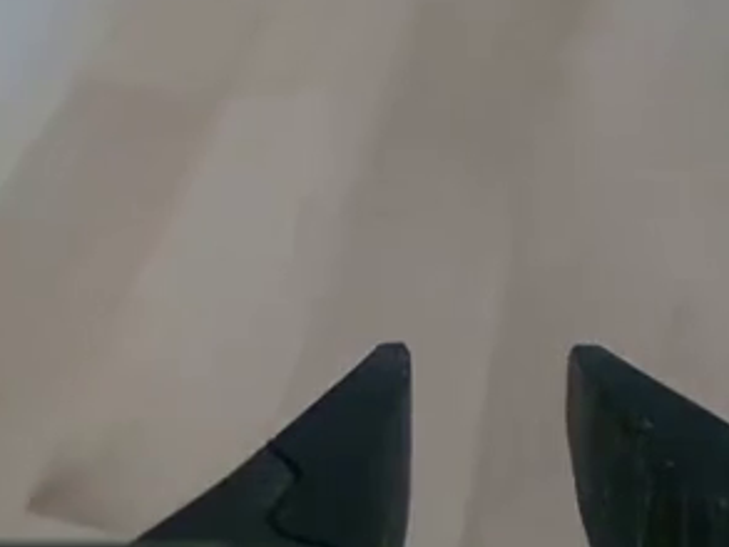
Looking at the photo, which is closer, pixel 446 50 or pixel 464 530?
pixel 464 530

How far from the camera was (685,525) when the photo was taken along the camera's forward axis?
70 mm

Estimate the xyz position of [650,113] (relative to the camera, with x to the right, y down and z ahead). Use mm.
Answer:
(94, -53, 259)

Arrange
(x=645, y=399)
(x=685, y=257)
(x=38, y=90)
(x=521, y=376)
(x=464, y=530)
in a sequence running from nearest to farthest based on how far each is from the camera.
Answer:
(x=645, y=399)
(x=464, y=530)
(x=521, y=376)
(x=685, y=257)
(x=38, y=90)

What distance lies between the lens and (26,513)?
17.8cm

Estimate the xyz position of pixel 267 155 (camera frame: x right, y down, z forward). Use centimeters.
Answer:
(-2.8, -3.5, 24.1)

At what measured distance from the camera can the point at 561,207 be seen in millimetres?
234

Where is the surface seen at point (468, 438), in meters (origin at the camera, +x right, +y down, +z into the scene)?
(0.025, 0.039, 0.192)

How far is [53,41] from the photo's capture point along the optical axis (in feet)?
0.868

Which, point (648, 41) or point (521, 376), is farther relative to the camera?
point (648, 41)

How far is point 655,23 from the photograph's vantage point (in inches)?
11.24

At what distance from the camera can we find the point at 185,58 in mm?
263

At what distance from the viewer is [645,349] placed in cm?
20.7

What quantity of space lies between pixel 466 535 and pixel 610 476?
9.8 cm

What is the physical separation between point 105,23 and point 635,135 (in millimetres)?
177

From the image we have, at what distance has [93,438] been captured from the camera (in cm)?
18.8

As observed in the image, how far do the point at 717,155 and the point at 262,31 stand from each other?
0.154 meters

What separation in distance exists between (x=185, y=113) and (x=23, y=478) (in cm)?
11.7

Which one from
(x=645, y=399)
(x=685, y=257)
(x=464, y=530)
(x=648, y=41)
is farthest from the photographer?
(x=648, y=41)

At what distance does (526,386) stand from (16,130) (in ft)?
0.537

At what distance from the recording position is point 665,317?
0.213 metres

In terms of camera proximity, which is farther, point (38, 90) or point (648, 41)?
point (648, 41)

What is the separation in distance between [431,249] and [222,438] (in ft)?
0.249
